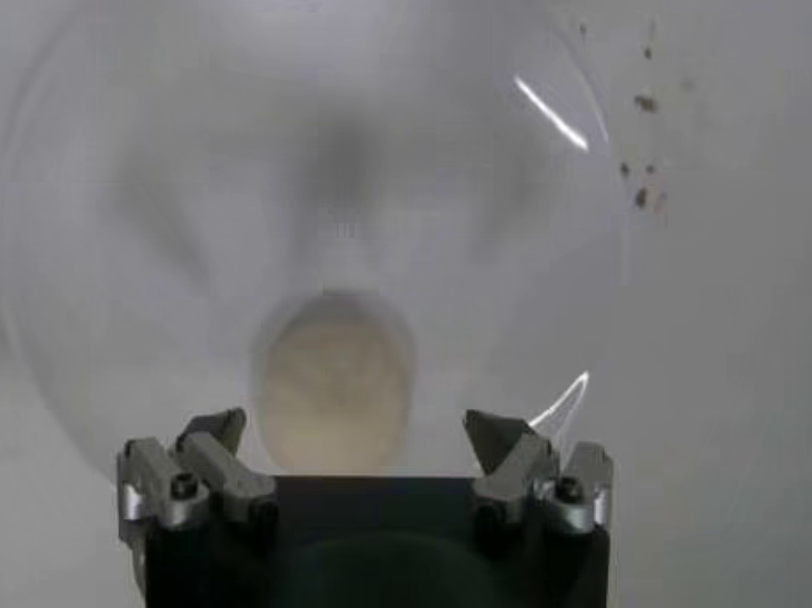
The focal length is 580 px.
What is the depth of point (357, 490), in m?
0.161
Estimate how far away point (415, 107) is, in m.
0.311
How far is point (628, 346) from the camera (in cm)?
34.2
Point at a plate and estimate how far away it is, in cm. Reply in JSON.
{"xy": [112, 222], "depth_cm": 28.4}
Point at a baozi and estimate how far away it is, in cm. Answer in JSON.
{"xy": [335, 373], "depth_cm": 30.8}
